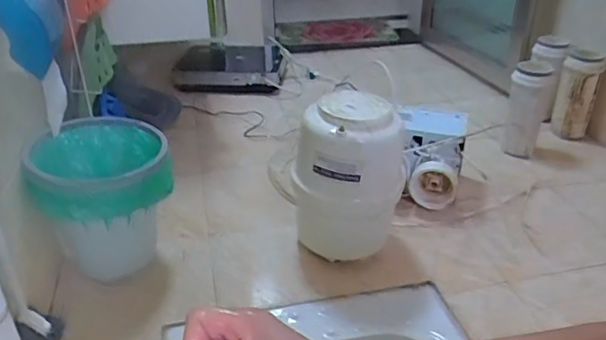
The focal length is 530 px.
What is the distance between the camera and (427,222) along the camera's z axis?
4.218 feet

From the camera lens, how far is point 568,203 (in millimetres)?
1401

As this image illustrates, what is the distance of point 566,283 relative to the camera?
1092 millimetres

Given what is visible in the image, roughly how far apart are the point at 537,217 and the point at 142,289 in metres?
0.958

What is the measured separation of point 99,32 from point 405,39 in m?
1.525

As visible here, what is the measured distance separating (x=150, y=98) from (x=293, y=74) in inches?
23.28

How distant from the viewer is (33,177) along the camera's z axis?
937 mm

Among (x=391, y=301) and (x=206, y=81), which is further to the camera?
(x=206, y=81)

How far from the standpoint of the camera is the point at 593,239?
128.7 centimetres

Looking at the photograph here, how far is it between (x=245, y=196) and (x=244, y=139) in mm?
290

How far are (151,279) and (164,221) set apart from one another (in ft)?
0.610

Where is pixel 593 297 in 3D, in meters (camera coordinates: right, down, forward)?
(0.589, 0.259, 1.072)

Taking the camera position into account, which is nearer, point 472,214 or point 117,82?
point 472,214

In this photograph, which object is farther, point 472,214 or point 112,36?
point 112,36

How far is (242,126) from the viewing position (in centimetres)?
173.3

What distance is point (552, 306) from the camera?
1070 mm

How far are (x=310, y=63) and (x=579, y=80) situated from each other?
3.190 feet

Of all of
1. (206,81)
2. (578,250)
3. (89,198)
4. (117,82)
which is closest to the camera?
(89,198)

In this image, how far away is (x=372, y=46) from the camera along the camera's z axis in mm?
2334

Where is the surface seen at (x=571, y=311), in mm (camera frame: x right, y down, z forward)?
(541, 286, 1065)

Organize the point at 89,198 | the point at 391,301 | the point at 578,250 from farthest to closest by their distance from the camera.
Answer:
the point at 578,250 → the point at 391,301 → the point at 89,198

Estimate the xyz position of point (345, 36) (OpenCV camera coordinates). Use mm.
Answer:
(190, -602, 2375)

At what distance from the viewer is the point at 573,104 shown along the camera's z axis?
5.255 feet
